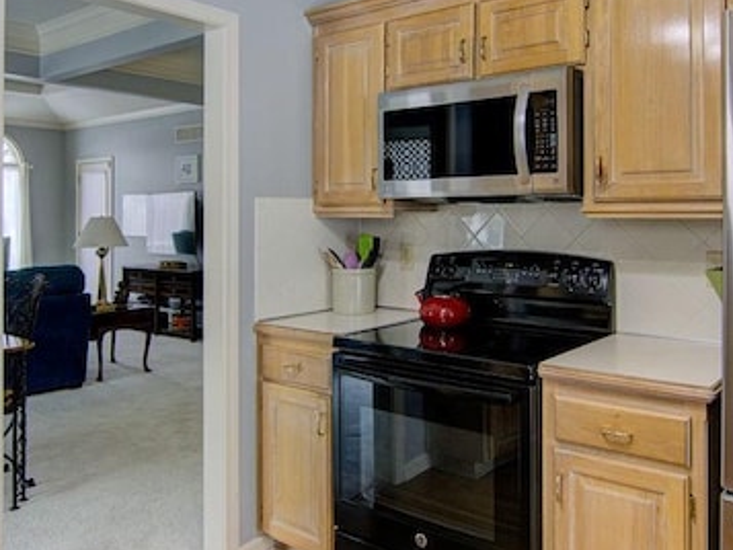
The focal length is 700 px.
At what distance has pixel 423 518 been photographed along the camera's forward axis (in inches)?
90.0

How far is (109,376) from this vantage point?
613cm

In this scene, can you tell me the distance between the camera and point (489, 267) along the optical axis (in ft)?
9.02

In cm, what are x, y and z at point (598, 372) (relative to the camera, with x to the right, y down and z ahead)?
(63, 26, 188)

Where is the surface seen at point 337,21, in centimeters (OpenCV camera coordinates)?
(-12, -106, 287)

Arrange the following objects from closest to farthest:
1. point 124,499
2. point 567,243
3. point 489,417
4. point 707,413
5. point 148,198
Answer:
point 707,413, point 489,417, point 567,243, point 124,499, point 148,198

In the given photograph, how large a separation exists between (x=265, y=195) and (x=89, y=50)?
315 cm

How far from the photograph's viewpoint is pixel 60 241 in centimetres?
963

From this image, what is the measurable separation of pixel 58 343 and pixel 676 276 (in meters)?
4.54

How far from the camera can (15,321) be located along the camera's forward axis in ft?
13.0

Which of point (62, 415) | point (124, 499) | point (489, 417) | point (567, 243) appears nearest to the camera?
point (489, 417)

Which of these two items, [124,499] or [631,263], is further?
[124,499]

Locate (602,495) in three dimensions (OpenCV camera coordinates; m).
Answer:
(0.65, 0.60, 1.91)

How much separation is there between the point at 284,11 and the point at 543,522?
2.19 meters

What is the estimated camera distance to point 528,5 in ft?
7.57

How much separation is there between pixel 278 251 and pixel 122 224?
6.51m

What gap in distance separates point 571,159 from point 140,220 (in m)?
7.17

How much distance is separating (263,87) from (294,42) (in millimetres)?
281

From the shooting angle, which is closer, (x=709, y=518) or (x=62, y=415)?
(x=709, y=518)

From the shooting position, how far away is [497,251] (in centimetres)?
275

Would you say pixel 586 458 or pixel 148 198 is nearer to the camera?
pixel 586 458

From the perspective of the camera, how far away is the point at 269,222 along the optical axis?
9.42ft

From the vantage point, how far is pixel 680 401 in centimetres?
177
